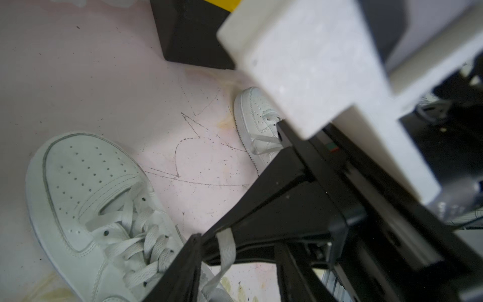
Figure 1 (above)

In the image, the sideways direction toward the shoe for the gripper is left.
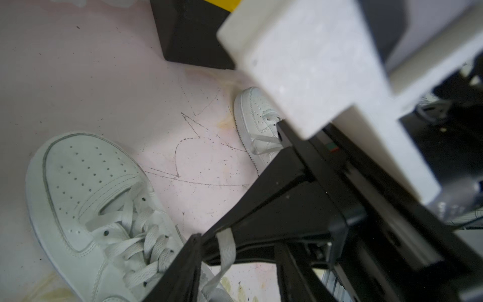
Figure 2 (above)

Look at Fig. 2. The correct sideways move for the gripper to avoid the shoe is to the right.
